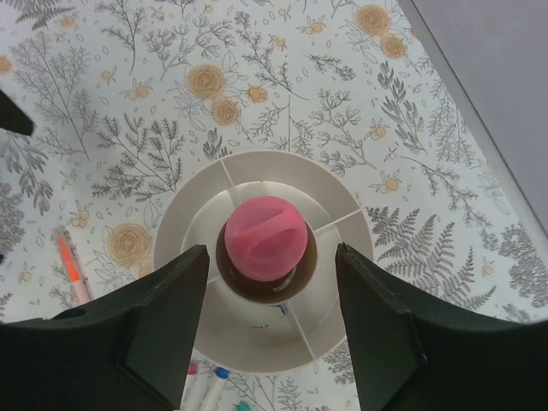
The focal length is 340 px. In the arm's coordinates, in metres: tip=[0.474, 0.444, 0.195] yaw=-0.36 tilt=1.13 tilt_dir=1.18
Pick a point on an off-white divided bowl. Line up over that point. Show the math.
Off-white divided bowl: at (244, 336)
Where the gripper would land: (269, 255)
Error right in the picture ≈ -0.015 m
Error up in the picture ≈ -0.049 m
Picture right, in the arm's axes = (cos(yaw), sin(yaw)) = (cos(-0.36), sin(-0.36)) = (0.936, -0.352)
Picture up, in the arm's axes = (-sin(yaw), cos(yaw)) = (0.352, 0.936)
Move = error right * picture right + error up * picture up = -0.015 * (0.936, -0.352) + (-0.049) * (0.352, 0.936) = (-0.031, -0.041) m
New position = tip + move = (0.474, 0.444) + (-0.031, -0.041) = (0.443, 0.403) m
Length of the move = sqrt((-0.031)^2 + (-0.041)^2) = 0.051 m
Lined up before the move (within 0.02 m)? 0.051 >= 0.02, so no
